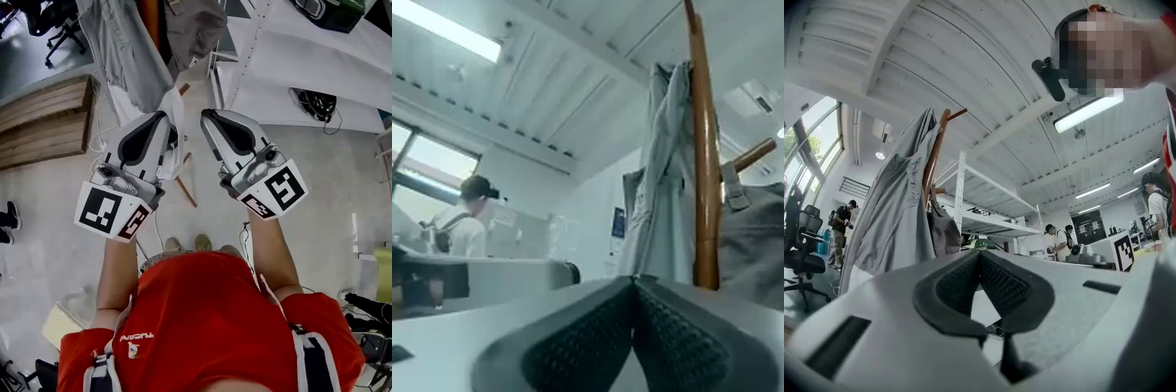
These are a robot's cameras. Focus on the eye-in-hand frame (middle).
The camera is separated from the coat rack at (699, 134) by 0.31 metres.
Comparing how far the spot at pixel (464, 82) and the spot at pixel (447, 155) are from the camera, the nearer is the spot at pixel (464, 82).
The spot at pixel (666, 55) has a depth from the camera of 1.66 metres.
